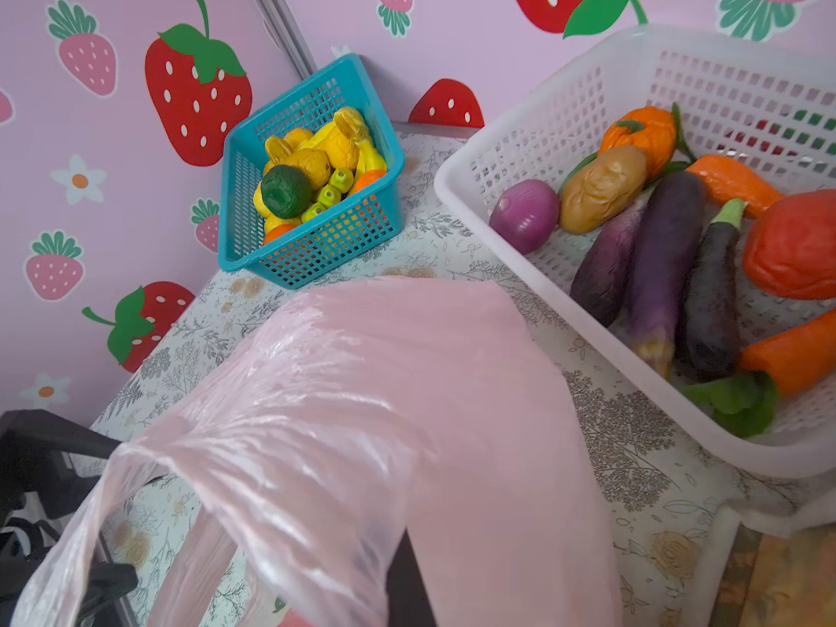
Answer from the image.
If this photo were flipped top-to-bottom, on which side would the dark green round fruit at pixel <285, 185> appear, right or left?
=> Left
To get the dark green round fruit at pixel <285, 185> more centred, should the arm rotate the camera a bit right?
=> No
